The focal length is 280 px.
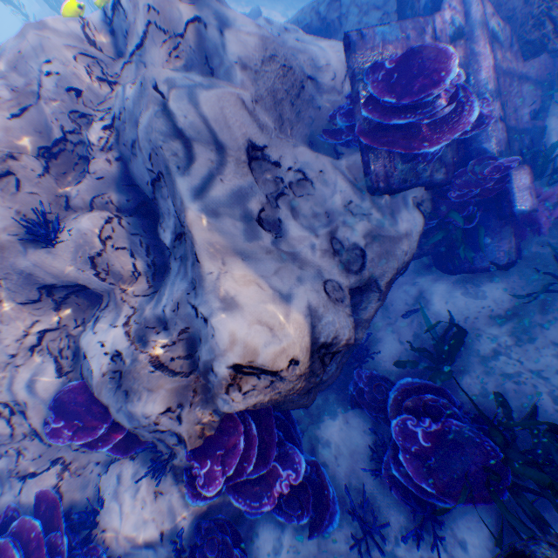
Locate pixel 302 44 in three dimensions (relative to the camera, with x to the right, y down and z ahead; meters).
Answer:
(0.49, -4.77, 5.66)

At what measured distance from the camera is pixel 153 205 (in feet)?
15.2

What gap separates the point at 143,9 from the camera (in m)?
4.04

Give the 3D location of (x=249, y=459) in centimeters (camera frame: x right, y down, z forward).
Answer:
(-35, 219, 339)

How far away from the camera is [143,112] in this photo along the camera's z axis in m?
3.57

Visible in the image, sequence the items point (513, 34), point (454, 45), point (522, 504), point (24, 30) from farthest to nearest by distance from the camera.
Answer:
point (513, 34)
point (454, 45)
point (24, 30)
point (522, 504)

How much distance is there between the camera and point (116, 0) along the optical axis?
171 inches

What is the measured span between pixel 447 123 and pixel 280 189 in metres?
2.74

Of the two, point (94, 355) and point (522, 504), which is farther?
point (94, 355)

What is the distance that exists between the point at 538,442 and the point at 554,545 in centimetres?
133

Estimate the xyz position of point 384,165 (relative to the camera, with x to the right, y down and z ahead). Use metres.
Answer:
(1.77, -1.90, 4.66)

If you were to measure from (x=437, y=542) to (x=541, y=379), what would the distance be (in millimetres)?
2567

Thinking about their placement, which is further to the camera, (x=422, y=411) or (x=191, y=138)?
(x=422, y=411)

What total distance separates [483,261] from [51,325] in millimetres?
7279

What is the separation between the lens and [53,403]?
3811mm

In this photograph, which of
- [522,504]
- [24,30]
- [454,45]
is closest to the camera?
[522,504]

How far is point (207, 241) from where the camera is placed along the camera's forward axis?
3.05 meters

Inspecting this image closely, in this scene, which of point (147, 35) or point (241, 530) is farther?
point (147, 35)

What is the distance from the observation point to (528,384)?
12.9 feet

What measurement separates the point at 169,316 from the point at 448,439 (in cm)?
366

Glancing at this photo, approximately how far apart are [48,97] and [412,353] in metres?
7.17

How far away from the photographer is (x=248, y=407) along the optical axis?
10.8 feet

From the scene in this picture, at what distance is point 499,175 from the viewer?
461 cm
